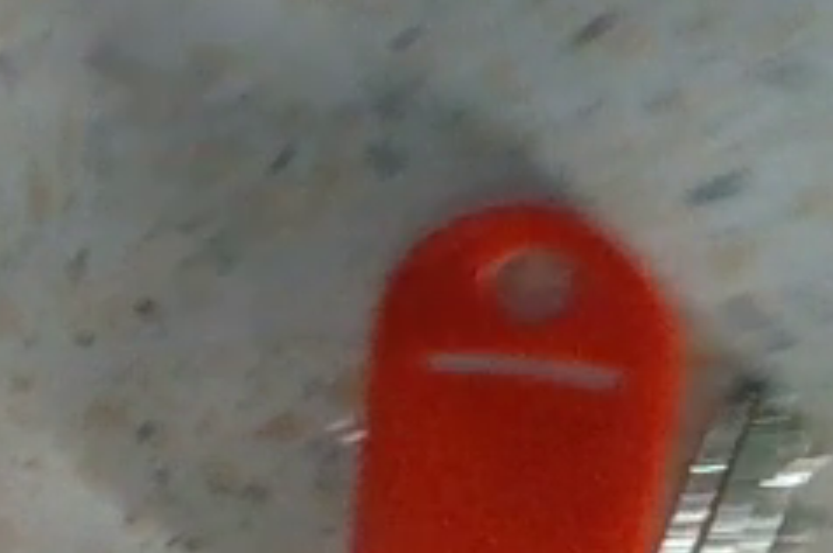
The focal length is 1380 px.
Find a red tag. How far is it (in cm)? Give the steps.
Position in the image: (523, 400)
Edges: (359, 488), (662, 522)
Size in the image = √((662 - 359)² + (522 - 488)²) = 305 px
Physical size ≈ 2.2 cm
Depth = focal length · physical size / size in the image = 1380 · 2.2 / 305 = 10.0 cm
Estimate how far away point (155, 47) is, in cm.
10.0
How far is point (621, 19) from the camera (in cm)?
9.3
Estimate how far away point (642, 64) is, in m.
0.093
